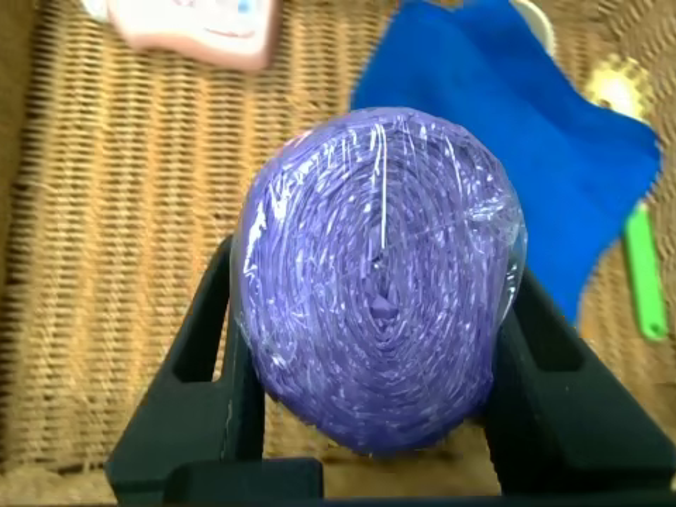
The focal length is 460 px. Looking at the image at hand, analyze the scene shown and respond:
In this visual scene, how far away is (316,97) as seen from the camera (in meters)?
0.28

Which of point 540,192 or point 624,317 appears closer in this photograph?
point 540,192

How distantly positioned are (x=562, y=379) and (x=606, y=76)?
29.1cm

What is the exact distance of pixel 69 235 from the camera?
9.68 inches

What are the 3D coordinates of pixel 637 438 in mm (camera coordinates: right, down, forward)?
(45, 28, 70)

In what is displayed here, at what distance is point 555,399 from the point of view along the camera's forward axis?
76 mm

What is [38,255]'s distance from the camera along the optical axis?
241 millimetres

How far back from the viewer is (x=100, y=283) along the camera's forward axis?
244 millimetres

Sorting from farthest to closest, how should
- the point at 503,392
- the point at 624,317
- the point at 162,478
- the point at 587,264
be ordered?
the point at 624,317, the point at 587,264, the point at 503,392, the point at 162,478

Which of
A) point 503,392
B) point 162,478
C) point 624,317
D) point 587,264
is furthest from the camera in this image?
point 624,317

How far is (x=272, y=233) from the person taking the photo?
0.278 feet

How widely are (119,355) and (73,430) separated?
0.04 m

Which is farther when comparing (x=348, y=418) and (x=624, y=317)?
(x=624, y=317)

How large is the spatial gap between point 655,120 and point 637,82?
2.8cm

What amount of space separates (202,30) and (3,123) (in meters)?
0.12

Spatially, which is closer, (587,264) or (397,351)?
(397,351)

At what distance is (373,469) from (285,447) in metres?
0.05

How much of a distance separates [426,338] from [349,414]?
0.78 inches

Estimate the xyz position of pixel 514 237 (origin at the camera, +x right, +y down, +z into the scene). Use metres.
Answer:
(0.034, -0.003, 0.089)

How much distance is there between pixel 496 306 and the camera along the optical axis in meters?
0.09

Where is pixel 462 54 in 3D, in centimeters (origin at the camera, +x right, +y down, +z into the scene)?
(7.0, -11.2, 25.8)

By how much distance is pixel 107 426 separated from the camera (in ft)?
0.76

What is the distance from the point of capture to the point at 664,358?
0.911 feet
